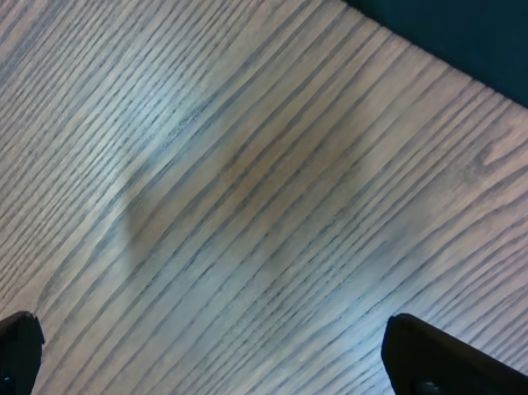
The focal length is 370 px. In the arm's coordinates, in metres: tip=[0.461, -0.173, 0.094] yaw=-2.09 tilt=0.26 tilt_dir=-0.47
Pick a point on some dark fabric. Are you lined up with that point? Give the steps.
Dark fabric: at (503, 36)
Where the gripper would land: (215, 233)
Gap right in the picture ≈ 0.133 m
Gap up in the picture ≈ 0.097 m
Picture right, in the arm's axes = (cos(yaw), sin(yaw)) = (cos(-2.09), sin(-2.09)) = (-0.496, -0.868)
Picture up, in the arm's axes = (-sin(yaw), cos(yaw)) = (0.868, -0.496)
Move = gap right · picture right + gap up · picture up = 0.133 · (-0.496, -0.868) + 0.097 · (0.868, -0.496) = (0.018, -0.164) m
Goal = tip + move = (0.461, -0.173) + (0.018, -0.164) = (0.479, -0.337) m
Length of the move = √(0.018² + (-0.164)²) = 0.165 m
Lined up (within 0.02 m)? 0.165 ≥ 0.02, so no
